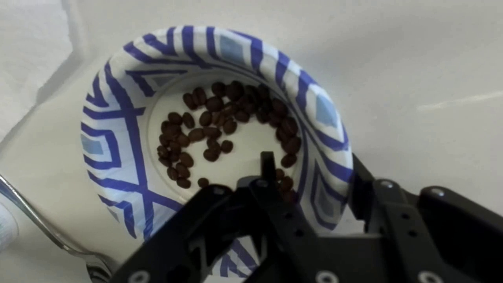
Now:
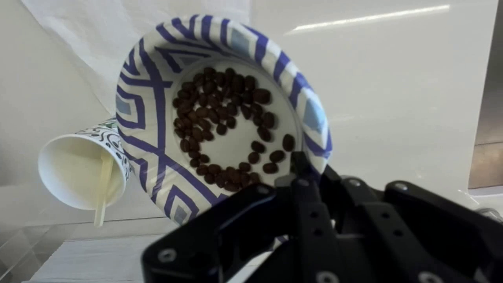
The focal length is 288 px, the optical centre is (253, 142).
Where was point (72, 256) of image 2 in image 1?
out of view
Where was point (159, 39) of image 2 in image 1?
moved
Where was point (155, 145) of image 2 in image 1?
moved
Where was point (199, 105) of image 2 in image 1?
moved
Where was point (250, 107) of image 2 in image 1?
moved
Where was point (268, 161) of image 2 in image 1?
moved
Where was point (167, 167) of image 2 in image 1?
moved
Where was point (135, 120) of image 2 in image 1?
moved
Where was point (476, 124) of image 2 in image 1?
out of view
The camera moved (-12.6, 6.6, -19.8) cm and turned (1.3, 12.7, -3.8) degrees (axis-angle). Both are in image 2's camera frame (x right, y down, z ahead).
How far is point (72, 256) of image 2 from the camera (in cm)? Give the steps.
Match in image 1: out of view, so can't triangulate
Depth by eye: about 43.7 cm
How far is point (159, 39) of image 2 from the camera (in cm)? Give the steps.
Match in image 1: it moved, so can't triangulate
Depth by eye: about 15.4 cm
